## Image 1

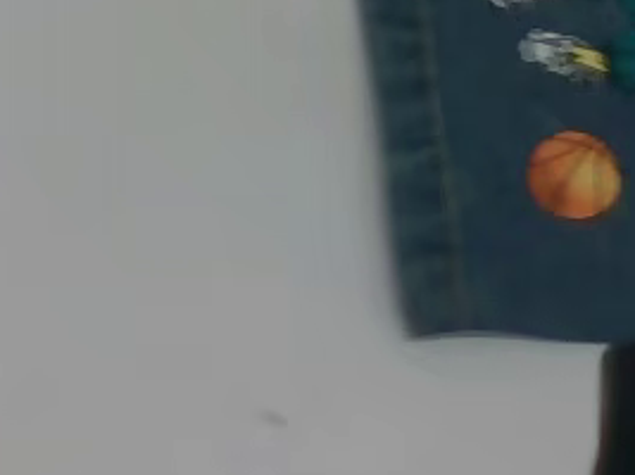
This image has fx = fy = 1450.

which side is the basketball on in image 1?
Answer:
right
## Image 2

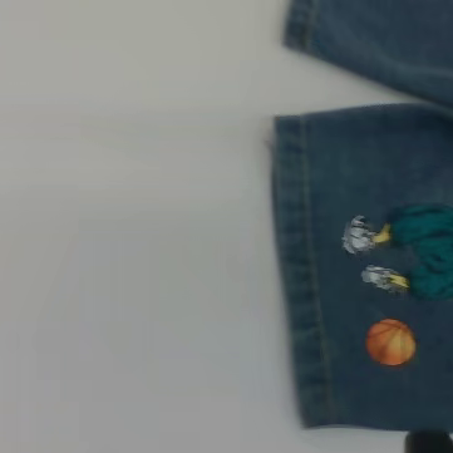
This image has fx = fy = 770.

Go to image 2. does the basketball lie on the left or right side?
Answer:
right
